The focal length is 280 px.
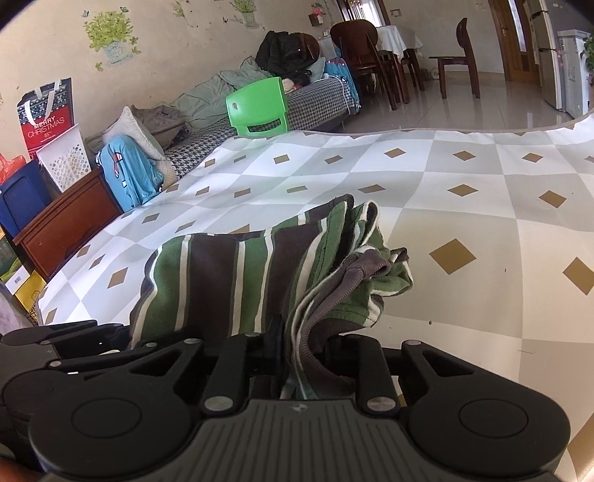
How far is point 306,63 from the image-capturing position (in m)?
1.70

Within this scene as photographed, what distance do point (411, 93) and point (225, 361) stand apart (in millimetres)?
3148

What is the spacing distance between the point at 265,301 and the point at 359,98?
7.091ft

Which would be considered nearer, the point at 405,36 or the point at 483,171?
the point at 483,171

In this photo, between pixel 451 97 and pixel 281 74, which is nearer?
pixel 281 74

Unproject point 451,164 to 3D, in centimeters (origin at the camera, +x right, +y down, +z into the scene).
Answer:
(31.9, -19.6, 49.2)

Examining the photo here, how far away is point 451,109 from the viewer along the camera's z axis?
177.4 centimetres

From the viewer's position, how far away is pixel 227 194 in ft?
2.32

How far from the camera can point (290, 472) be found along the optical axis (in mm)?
37

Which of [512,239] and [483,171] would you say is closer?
[512,239]

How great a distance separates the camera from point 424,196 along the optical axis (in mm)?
412

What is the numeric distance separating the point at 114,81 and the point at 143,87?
205 mm

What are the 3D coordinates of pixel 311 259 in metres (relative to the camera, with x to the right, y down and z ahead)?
(0.006, 0.001, 0.145)

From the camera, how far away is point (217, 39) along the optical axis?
1.52 metres

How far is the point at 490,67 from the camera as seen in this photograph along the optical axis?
8.671ft

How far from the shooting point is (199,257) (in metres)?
0.20

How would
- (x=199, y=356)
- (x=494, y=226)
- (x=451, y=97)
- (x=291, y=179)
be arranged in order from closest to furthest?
(x=199, y=356) < (x=494, y=226) < (x=291, y=179) < (x=451, y=97)

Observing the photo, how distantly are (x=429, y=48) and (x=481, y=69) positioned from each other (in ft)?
2.86

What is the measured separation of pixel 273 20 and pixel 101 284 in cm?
266.5

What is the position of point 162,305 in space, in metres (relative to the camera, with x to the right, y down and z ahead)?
(-0.098, 0.034, 0.179)

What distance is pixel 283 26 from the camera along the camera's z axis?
1.96 metres

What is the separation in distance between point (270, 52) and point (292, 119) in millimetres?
987

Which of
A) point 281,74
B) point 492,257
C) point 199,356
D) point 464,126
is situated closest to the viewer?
point 199,356
